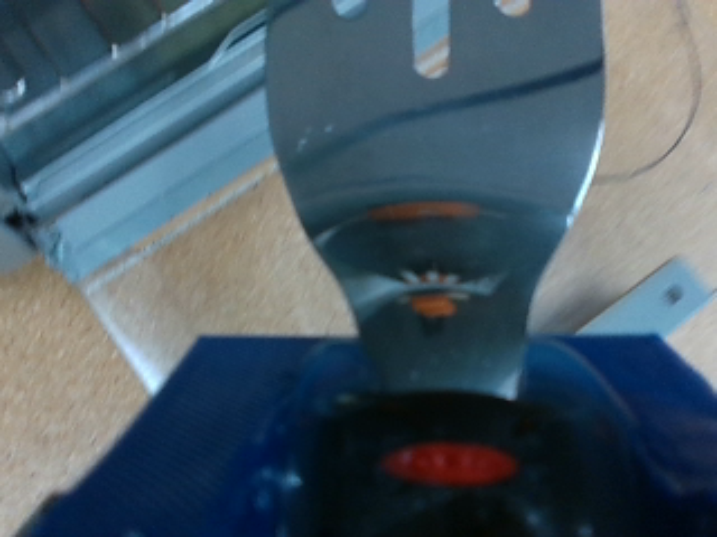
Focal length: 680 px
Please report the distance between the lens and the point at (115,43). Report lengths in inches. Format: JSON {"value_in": 8.3}
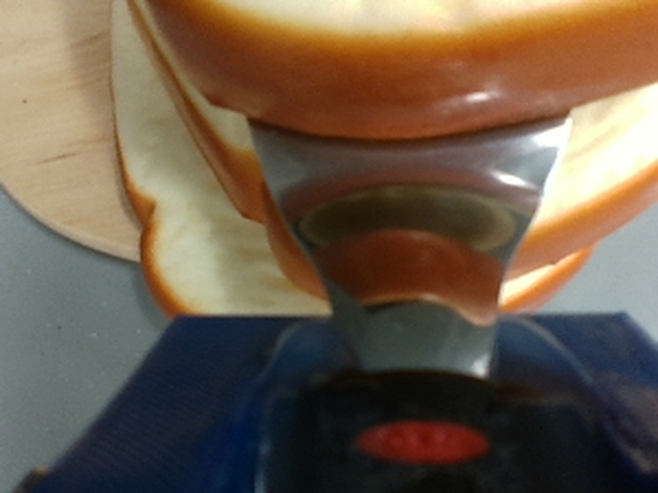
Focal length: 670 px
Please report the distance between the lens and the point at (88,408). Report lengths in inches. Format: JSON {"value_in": 6.2}
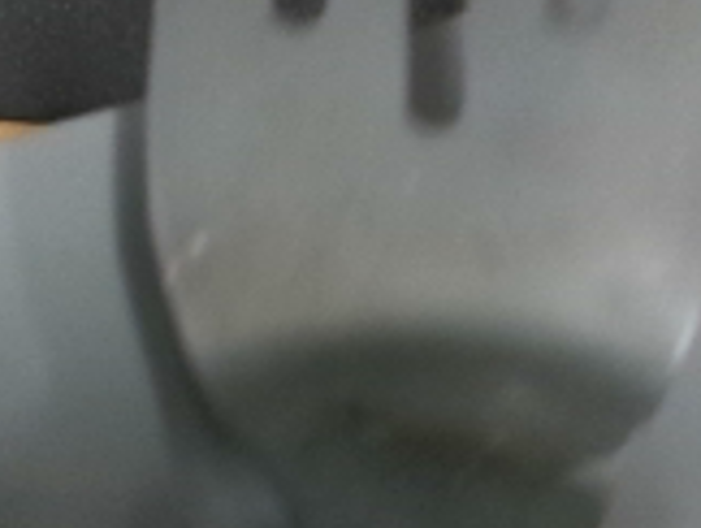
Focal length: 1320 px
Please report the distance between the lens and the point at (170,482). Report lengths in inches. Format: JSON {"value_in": 3.8}
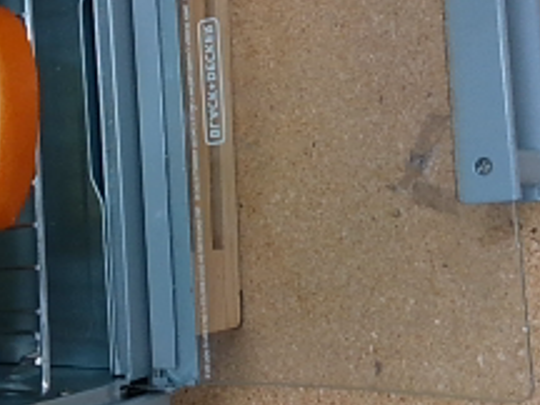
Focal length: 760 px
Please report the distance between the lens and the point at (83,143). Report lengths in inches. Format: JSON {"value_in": 14.8}
